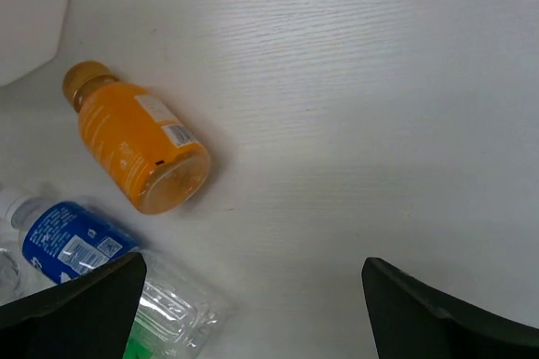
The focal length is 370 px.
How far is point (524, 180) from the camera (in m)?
0.25
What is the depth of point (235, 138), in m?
0.28
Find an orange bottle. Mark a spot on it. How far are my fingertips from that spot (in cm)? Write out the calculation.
Where the fingertips would meet: pixel (252, 264), depth ~ 14.9 cm
Orange bottle: pixel (153, 157), depth ~ 22.7 cm
Forward = object depth - fingertip depth = 22.7 - 14.9 = 7.8 cm
Right of the fingertips ~ -6.6 cm
Down from the fingertips ~ -5.8 cm
Total distance = sqrt(forward**2 + right**2 + down**2) = sqrt(7.8**2 + (-6.6)**2 + (-5.8)**2) = 11.7 cm
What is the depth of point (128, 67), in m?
0.29
